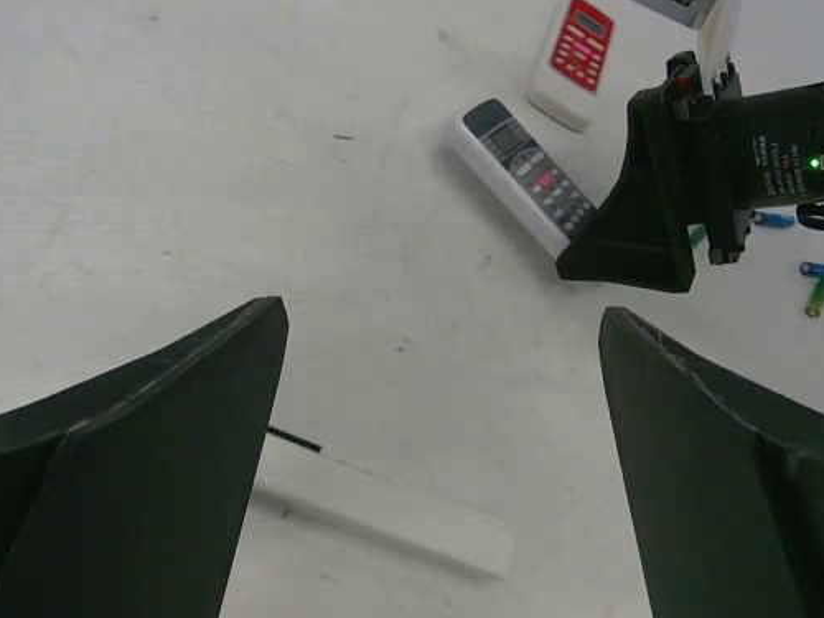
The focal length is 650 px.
If this image were projected onto a thin screen and watched from behind the screen, would the remote appear to the left or right of the thin white bar?
Answer:
Left
To guard the thin white bar against a sideways collision with the remote, on which side of the thin white bar should a bumper go, left or right?
Answer:
Right
Picture a shutter sliding up over the image from the bottom. Which gets covered first: the remote or the thin white bar?
Answer:
The thin white bar
If the items were numbered upward starting from the bottom of the picture, which of the remote or the thin white bar gets the larger number?
Answer:
The remote
